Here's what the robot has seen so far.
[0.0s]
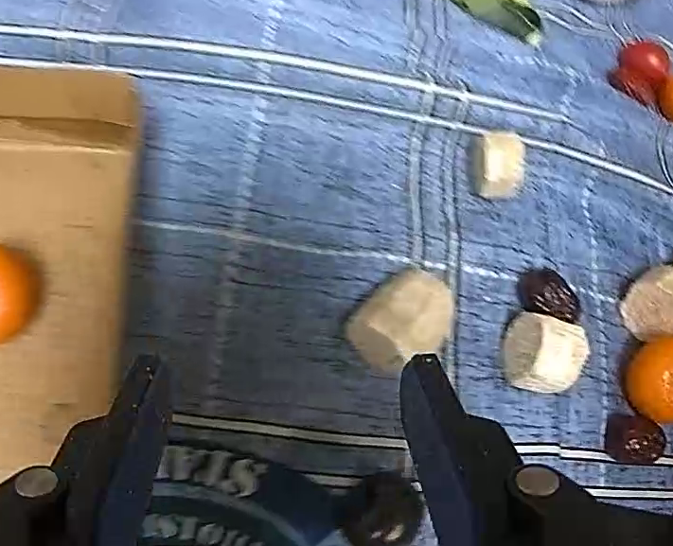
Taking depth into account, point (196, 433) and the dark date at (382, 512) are 6 centimeters apart.
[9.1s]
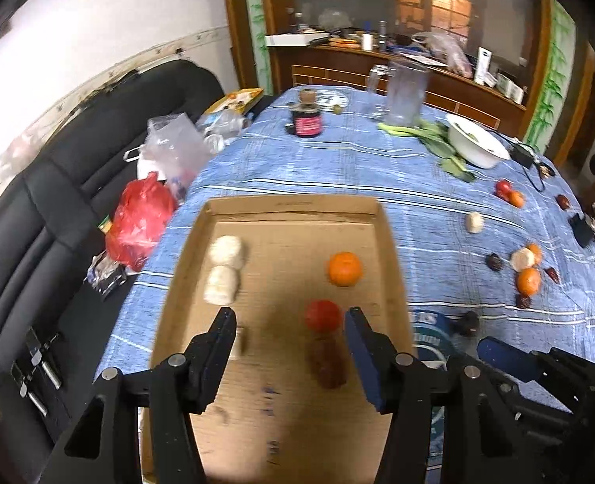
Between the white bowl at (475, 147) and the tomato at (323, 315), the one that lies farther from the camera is the white bowl.
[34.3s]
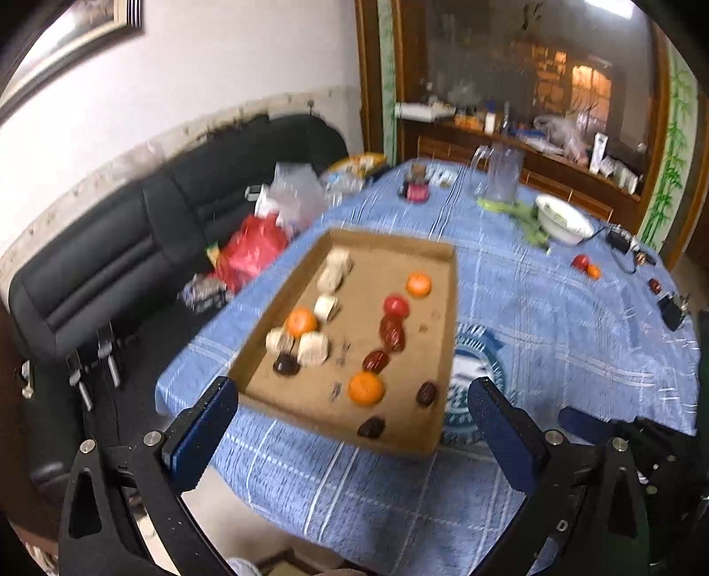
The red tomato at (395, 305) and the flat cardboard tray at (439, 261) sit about 14 centimeters from each other.
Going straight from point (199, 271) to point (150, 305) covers 24 centimeters.
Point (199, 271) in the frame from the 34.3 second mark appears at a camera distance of 94 centimeters.
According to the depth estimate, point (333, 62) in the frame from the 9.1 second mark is 84 centimeters from the camera.
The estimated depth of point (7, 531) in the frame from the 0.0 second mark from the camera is 6 centimeters.
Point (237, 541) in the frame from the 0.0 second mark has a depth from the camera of 17 centimeters.
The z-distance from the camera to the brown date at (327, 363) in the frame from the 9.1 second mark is 18 centimeters.
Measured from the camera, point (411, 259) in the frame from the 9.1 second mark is 25 centimeters away.
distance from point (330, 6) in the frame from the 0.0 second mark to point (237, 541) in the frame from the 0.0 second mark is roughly 23 centimeters
